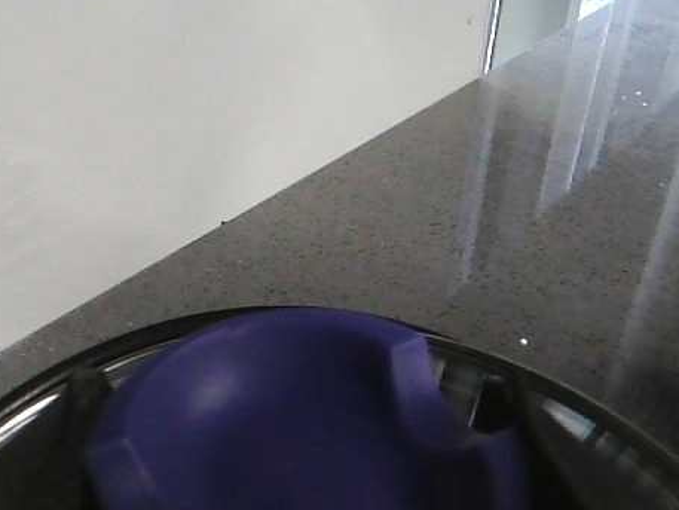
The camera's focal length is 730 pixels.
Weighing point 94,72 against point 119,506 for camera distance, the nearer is point 119,506.
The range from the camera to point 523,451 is 9 centimeters.
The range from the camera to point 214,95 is 43 centimeters.
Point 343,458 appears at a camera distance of 10 centimeters.
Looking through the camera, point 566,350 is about 41 centimeters away.
